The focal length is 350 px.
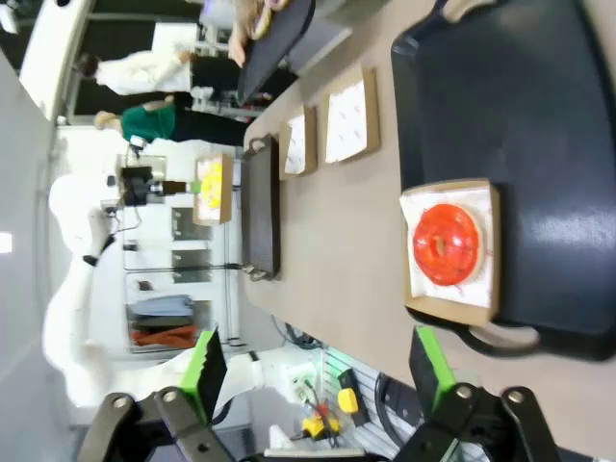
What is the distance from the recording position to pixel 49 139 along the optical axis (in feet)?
11.25

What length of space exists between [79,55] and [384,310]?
16.765 feet

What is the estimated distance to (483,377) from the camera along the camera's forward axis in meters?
0.34

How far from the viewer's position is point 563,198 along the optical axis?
260 millimetres

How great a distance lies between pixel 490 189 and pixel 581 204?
0.306 feet

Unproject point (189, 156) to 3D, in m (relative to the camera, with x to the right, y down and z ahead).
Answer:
(-1.515, -1.048, 4.152)

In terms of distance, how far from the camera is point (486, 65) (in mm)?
323

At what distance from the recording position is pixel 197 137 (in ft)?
9.34

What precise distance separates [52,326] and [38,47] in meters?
4.73

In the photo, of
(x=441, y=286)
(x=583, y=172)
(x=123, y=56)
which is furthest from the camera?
(x=123, y=56)

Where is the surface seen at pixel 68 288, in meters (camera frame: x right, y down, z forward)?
(-0.530, 0.108, 0.637)

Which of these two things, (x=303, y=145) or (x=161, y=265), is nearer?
(x=303, y=145)

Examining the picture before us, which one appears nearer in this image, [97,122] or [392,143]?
[392,143]

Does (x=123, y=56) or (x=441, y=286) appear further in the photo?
(x=123, y=56)

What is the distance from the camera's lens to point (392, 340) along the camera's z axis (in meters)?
0.50

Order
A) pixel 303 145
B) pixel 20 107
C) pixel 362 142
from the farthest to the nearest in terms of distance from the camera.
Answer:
pixel 20 107 → pixel 303 145 → pixel 362 142

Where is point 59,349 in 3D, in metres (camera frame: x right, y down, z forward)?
(-0.554, 0.245, 0.606)

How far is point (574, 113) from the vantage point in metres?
0.24

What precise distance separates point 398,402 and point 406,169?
0.50 metres

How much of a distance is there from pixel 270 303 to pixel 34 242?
3678 millimetres

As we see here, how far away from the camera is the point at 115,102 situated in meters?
3.84

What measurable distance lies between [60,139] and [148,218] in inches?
64.80

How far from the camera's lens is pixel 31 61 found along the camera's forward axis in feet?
10.00
